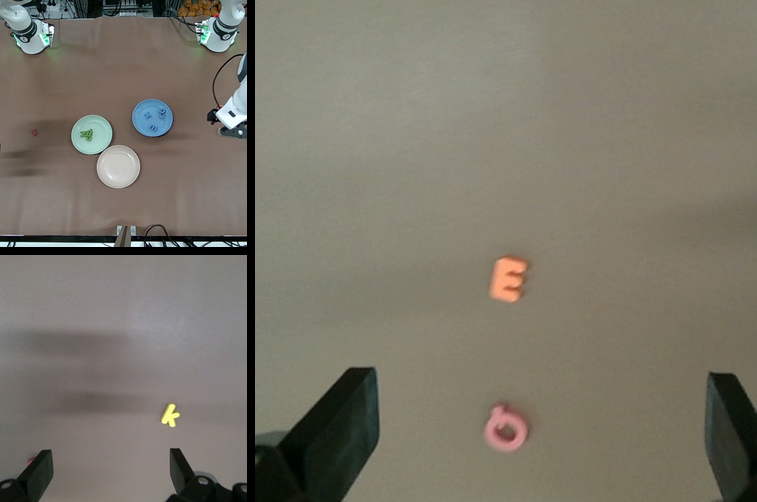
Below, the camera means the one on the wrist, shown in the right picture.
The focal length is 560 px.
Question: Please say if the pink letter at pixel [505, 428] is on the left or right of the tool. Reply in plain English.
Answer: To line up with the pink letter at pixel [505, 428], the gripper must shift left.

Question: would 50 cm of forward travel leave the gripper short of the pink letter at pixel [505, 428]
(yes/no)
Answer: No

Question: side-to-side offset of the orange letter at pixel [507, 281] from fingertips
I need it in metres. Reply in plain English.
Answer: I need to move sideways to line up with the orange letter at pixel [507, 281], and the move is 0.042 m left.

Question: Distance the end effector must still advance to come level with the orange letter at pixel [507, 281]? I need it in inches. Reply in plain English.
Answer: To be level with the orange letter at pixel [507, 281], the gripper must still advance 9.7 in.

